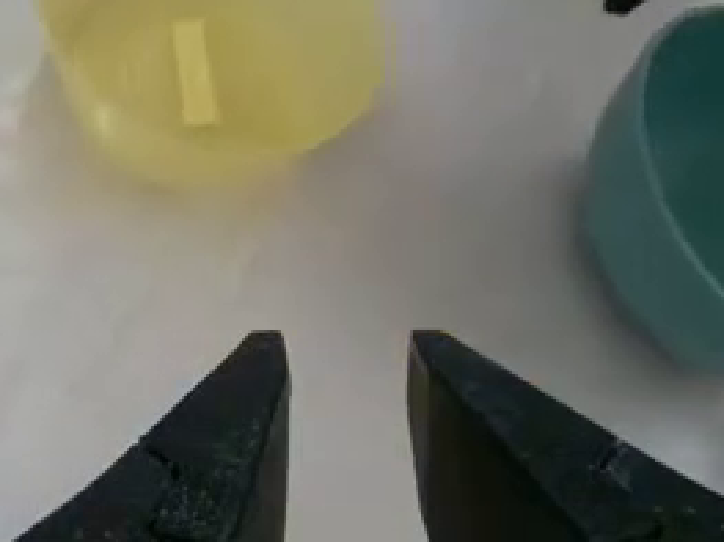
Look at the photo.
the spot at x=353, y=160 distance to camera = 36.4 centimetres.
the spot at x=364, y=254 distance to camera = 34.9 centimetres.
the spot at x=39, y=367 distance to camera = 27.9 centimetres.
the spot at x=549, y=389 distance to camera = 36.2 centimetres.
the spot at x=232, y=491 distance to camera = 6.7 centimetres.
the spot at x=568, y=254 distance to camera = 39.4 centimetres.
